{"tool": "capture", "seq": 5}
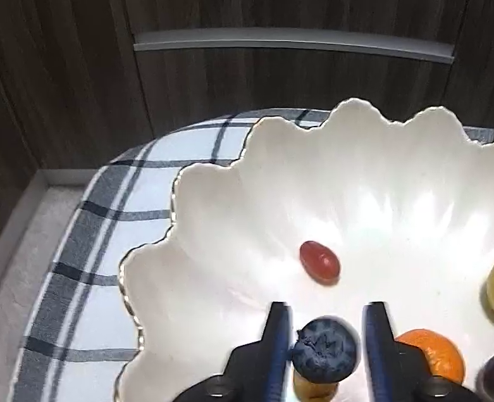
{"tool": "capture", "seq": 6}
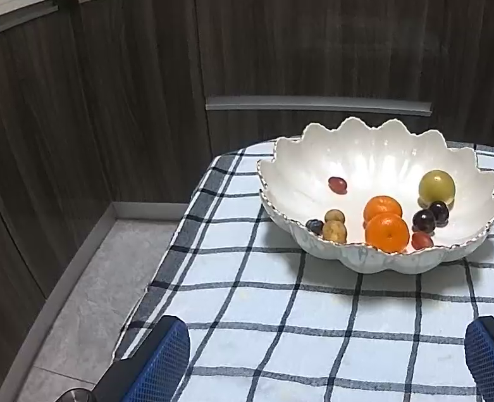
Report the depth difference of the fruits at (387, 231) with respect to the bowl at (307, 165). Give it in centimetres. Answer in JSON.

{"result_cm": -13.9}

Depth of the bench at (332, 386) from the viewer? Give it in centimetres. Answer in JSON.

{"result_cm": 28.0}

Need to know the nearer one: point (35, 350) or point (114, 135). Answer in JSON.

{"result": "point (35, 350)"}

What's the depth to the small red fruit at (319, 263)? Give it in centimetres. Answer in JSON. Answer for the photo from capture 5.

{"result_cm": 22.4}

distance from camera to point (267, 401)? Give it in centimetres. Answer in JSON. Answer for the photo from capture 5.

{"result_cm": 7.8}

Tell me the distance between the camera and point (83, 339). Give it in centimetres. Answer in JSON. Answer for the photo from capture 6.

{"result_cm": 93.2}

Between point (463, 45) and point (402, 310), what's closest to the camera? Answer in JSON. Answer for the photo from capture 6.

{"result": "point (402, 310)"}

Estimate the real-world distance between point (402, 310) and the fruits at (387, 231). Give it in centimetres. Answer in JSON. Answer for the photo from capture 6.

{"result_cm": 8.2}

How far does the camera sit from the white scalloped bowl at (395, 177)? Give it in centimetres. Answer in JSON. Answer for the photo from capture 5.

{"result_cm": 25.3}

